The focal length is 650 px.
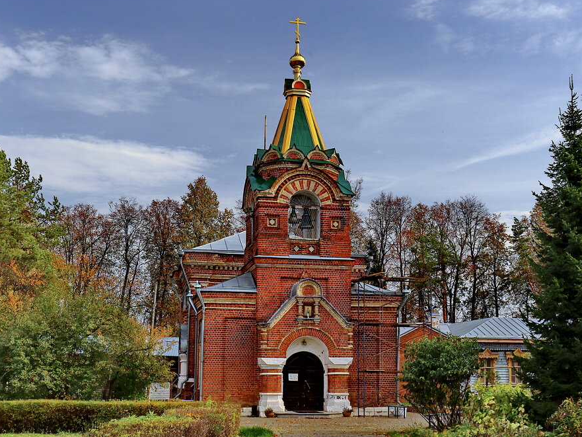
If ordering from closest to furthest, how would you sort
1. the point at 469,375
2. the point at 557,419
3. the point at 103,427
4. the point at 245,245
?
the point at 103,427 → the point at 557,419 → the point at 469,375 → the point at 245,245

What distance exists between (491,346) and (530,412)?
1952 centimetres

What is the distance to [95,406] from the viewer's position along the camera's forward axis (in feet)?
58.0

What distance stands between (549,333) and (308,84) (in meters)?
15.7

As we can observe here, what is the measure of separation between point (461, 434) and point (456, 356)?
125 inches

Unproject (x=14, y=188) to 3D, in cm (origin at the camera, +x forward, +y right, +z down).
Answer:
(3726, -1547, -165)

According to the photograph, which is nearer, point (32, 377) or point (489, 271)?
point (32, 377)

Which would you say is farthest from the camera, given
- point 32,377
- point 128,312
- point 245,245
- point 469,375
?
point 128,312

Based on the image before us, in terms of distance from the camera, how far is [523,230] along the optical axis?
39906 mm

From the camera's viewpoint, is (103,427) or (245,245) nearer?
(103,427)

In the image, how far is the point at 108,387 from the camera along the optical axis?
2134cm

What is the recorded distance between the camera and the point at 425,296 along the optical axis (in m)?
40.9

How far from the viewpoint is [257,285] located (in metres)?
23.6

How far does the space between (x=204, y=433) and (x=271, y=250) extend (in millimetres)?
13681

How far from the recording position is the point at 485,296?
41903 mm

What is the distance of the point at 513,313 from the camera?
3892 centimetres

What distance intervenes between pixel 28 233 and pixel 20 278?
4252 millimetres

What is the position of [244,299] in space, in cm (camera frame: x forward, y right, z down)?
(2353, -168, 291)

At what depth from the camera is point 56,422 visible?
17.6 metres

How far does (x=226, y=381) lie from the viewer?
75.1ft

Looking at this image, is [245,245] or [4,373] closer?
[4,373]

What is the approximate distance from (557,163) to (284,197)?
1092cm

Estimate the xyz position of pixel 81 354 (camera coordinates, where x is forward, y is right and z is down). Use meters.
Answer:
(20.42, -6.49, 4.21)
